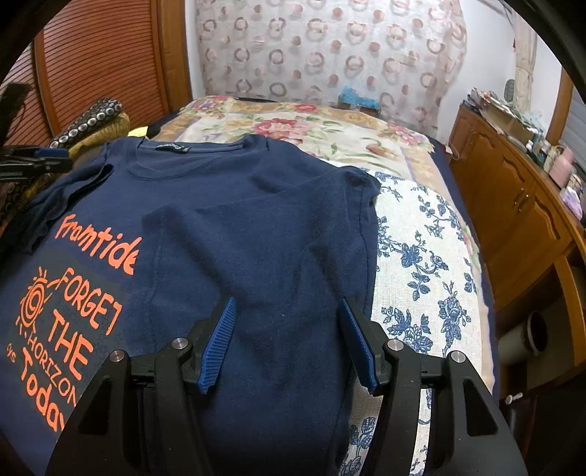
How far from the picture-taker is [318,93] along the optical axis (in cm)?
158.2

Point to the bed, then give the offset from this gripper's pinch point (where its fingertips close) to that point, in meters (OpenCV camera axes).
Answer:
[421, 234], offset (0.111, -0.044, 0.036)

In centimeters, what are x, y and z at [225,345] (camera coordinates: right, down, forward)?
(-2.8, 4.7, 9.3)

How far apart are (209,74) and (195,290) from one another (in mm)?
2290

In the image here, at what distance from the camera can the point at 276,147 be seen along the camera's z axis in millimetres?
214

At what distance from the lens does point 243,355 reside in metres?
0.104

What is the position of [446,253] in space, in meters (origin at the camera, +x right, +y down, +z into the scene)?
(0.132, 0.008, 0.153)

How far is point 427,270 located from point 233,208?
157 mm

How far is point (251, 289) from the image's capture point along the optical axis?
5.03 inches

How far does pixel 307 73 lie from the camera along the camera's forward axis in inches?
57.51

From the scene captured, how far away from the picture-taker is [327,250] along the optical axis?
0.144m

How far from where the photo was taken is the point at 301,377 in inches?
3.76

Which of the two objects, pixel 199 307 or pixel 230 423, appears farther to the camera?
pixel 199 307

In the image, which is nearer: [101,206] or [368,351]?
[368,351]

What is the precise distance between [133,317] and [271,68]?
204.5 centimetres

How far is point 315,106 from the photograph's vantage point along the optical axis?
3.666 feet

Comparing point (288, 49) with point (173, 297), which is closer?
point (173, 297)

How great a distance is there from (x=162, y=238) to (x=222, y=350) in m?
0.105
